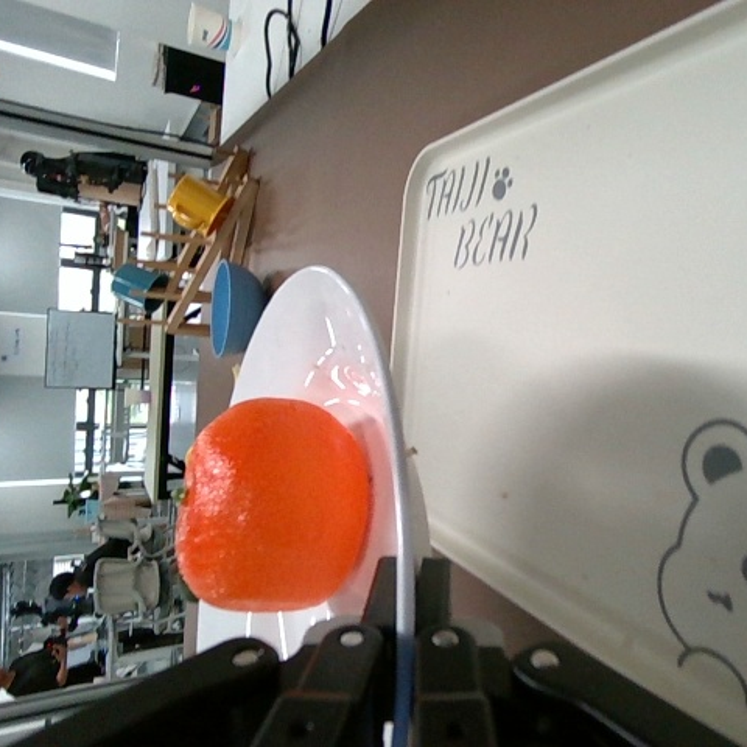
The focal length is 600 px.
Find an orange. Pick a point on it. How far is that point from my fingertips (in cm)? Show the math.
Where the fingertips would meet: pixel (417, 595), depth ≈ 16.4 cm
Orange: pixel (274, 512), depth ≈ 17.9 cm
Ahead = object depth - fingertip depth = 17.9 - 16.4 = 1.5 cm
Right of the fingertips ≈ -4.4 cm
Down from the fingertips ≈ -1.9 cm
Straight-line distance = √(ahead² + right² + down²) = √(1.5² + (-4.4)² + (-1.9)²) = 5.0 cm
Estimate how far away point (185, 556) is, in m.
0.18
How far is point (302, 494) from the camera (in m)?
0.18
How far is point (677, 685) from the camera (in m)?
0.23
